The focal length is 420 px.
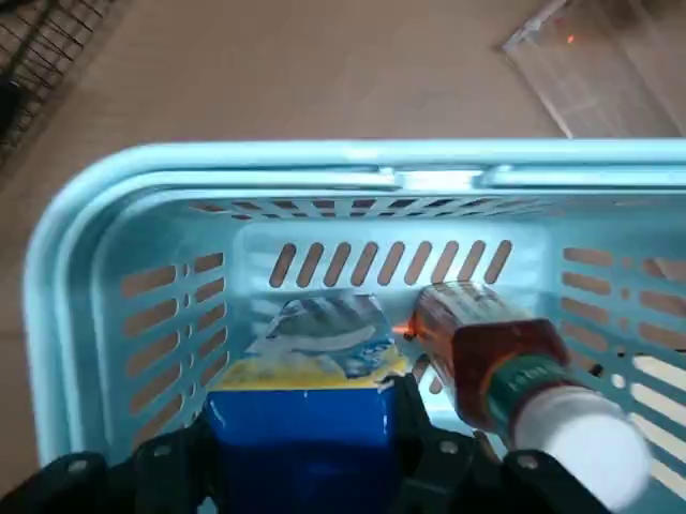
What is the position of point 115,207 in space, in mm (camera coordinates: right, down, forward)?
(-89, -21, 158)

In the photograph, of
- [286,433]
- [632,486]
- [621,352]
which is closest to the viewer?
[286,433]

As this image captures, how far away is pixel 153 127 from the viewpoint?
0.32 m

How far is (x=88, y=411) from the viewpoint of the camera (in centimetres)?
16.8

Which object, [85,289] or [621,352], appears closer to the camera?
[85,289]

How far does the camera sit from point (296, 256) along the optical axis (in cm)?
33.2

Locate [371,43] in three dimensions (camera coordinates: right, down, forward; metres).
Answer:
(0.019, -0.168, 0.316)

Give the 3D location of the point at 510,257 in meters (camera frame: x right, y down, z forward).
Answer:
(0.133, -0.003, 0.335)

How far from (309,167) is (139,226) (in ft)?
0.27

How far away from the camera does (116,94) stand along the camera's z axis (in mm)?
319

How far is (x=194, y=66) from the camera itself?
0.32 meters

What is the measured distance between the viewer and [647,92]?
32.3cm

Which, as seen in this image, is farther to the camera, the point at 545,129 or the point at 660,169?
the point at 545,129

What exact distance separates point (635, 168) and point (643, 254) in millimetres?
109

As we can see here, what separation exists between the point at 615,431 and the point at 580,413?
0.01 meters

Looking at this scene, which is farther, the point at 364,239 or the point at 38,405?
the point at 364,239

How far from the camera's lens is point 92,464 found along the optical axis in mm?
96

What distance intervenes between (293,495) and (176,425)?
0.15 metres

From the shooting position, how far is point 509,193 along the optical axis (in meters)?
0.17

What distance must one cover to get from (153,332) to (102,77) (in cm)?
22.5

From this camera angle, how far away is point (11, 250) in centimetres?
33.2

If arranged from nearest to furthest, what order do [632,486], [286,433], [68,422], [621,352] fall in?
[286,433] < [632,486] < [68,422] < [621,352]

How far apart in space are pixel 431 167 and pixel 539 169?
41 millimetres
